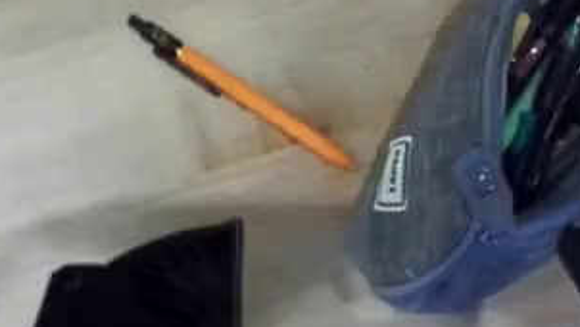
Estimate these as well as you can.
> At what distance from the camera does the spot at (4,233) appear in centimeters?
35.8 cm
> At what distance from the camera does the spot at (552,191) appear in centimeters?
33.2 cm
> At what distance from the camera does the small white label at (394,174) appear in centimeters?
34.9 cm
